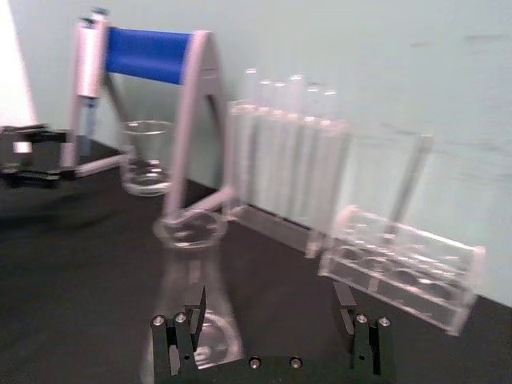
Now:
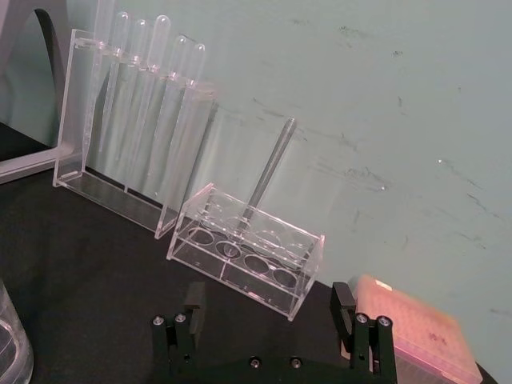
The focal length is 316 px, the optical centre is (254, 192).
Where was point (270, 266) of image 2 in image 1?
[421, 280]
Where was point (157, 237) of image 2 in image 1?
[307, 256]
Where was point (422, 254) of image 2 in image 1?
out of view
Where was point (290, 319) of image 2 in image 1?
[451, 332]
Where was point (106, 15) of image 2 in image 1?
[253, 85]
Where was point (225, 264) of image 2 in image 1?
[374, 278]
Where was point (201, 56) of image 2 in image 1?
[332, 99]
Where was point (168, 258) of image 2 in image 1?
[319, 274]
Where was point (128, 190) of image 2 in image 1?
[280, 217]
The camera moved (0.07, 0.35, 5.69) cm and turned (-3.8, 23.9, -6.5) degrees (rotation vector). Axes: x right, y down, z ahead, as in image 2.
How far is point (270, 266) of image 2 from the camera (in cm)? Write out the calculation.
Match in image 1: (421, 280)
Lens distortion: small
Corrected for the turn = (421, 280) rotated by (3.8, -23.9, 6.5) degrees = (267, 258)
Disparity in y = 258 − 266 = -8 px, too small to triangulate
Depth ≈ 38.6 cm
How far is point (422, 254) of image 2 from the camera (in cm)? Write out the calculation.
Match in image 1: out of view, so can't triangulate
Depth ≈ 36.6 cm
